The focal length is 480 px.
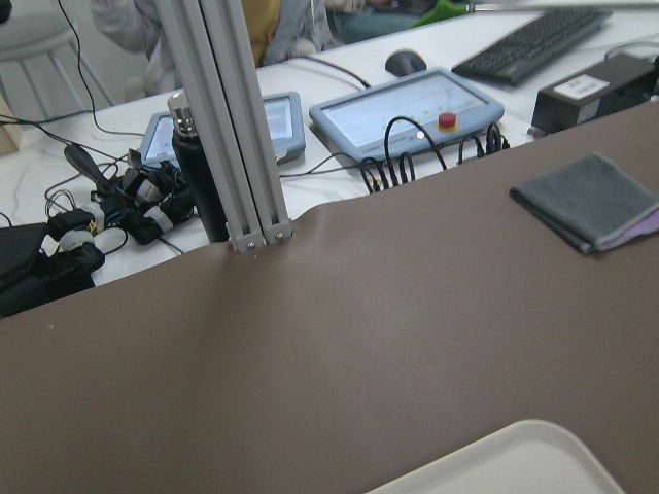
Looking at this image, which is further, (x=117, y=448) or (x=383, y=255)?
(x=383, y=255)

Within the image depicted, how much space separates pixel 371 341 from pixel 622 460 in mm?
205

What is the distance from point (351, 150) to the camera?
0.771m

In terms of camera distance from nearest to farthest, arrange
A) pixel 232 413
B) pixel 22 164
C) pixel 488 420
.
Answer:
pixel 488 420 < pixel 232 413 < pixel 22 164

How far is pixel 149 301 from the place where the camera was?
0.489 metres

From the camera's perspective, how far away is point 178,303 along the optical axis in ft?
1.584

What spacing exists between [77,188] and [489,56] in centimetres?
84.6

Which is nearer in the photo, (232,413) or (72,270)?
(232,413)

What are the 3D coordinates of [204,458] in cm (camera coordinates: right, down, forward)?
(-9.7, 16.1, 37.0)

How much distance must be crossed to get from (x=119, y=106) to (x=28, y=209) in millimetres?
349

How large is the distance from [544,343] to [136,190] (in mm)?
605

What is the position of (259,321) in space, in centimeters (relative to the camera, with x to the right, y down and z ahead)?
(-6.7, 6.9, 45.8)

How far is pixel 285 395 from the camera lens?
1.313 ft

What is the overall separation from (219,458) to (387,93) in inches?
29.09

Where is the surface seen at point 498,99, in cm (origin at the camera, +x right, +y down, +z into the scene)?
(32.2, -28.7, 91.2)

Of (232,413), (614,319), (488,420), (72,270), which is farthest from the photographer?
(72,270)

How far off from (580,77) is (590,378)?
0.602 m

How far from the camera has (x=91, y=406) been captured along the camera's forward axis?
0.411 m

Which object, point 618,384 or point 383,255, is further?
point 383,255

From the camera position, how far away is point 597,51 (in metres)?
1.016

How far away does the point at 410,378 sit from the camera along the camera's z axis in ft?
1.315

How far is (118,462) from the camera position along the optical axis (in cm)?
37.4

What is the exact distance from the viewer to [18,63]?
5.386ft
